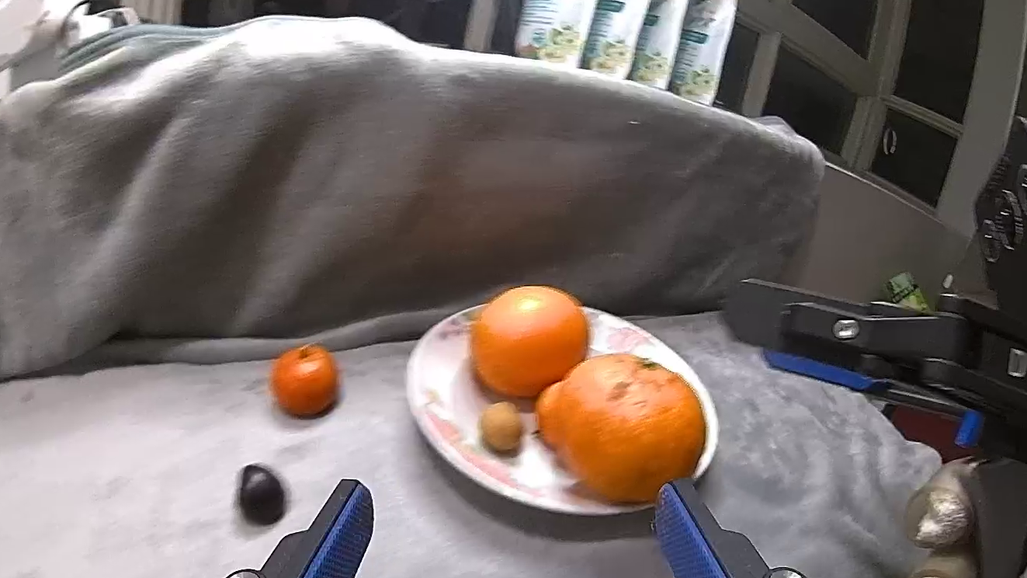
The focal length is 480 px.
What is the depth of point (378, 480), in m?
0.229
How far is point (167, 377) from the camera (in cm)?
24.9
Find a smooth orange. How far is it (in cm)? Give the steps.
Position in the image: (529, 339)
Endpoints: (475, 377), (578, 302)
Apparent span = √((578 − 475)² + (377 − 302)²) = 127 px
Physical span ≈ 7.4 cm
Depth = focal length × physical span / apparent span = 480 × 7.4 / 127 = 28.0 cm
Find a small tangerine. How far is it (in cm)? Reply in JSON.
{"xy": [303, 378], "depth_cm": 24.2}
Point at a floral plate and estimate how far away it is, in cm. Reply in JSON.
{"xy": [447, 419], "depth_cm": 24.4}
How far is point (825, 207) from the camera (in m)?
0.447
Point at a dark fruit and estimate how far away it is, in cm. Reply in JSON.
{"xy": [261, 493], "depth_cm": 18.9}
